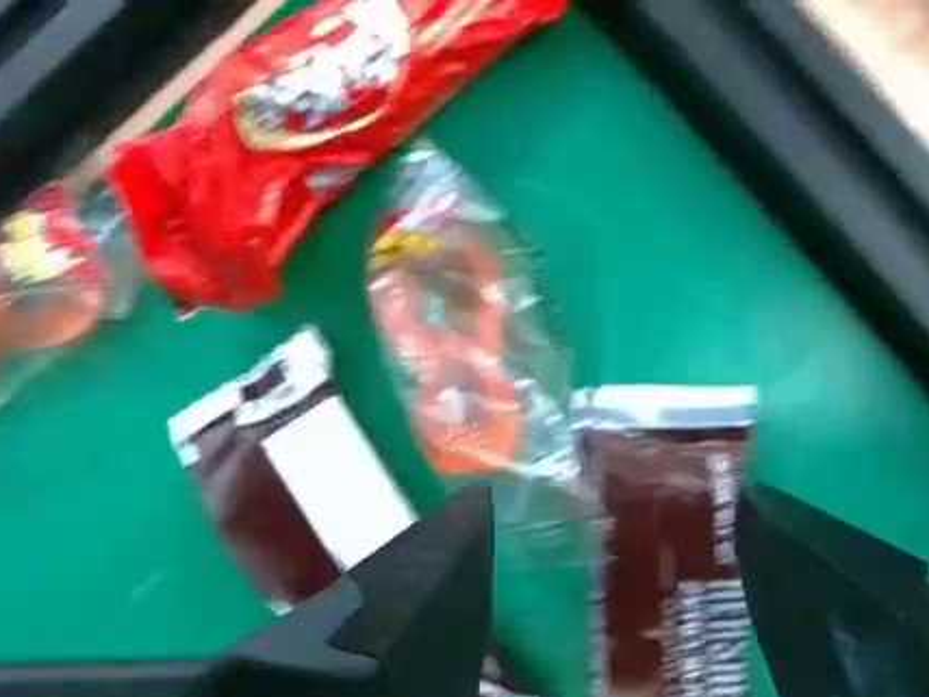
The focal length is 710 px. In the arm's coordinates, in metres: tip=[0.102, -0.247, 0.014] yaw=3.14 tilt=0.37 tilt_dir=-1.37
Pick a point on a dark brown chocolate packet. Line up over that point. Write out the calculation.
Dark brown chocolate packet: pixel (663, 433)
Spot straight below the gripper: (627, 497)
Offset right in the image ≈ 0.007 m
Offset up in the image ≈ 0.011 m
Image right, in the arm's axes = (cos(yaw), sin(yaw)) = (cos(3.14), sin(3.14)) = (-1.000, 0.002)
Image up, in the arm's axes = (-sin(yaw), cos(yaw)) = (-0.002, -1.000)
Move = offset right × image right + offset up × image up = 0.007 × (-1.000, 0.002) + 0.011 × (-0.002, -1.000) = (-0.007, -0.011) m
Target = tip + move = (0.102, -0.247) + (-0.007, -0.011) = (0.095, -0.258) m
Distance to move = √((-0.007)² + (-0.011)²) = 0.013 m
Lined up before the move (within 0.02 m)? 0.013 < 0.02, so yes
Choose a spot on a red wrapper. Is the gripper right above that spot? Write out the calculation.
Red wrapper: pixel (328, 87)
Spot straight below the gripper: (627, 497)
Offset right in the image ≈ -0.048 m
Offset up in the image ≈ 0.068 m
Image right, in the arm's axes = (cos(yaw), sin(yaw)) = (cos(3.14), sin(3.14)) = (-1.000, 0.002)
Image up, in the arm's axes = (-sin(yaw), cos(yaw)) = (-0.002, -1.000)
Move = offset right × image right + offset up × image up = -0.048 × (-1.000, 0.002) + 0.068 × (-0.002, -1.000) = (0.048, -0.068) m
Target = tip + move = (0.102, -0.247) + (0.048, -0.068) = (0.150, -0.315) m
Distance to move = √(0.048² + (-0.068)²) = 0.083 m
Lined up (within 0.02 m)? 0.083 ≥ 0.02, so no
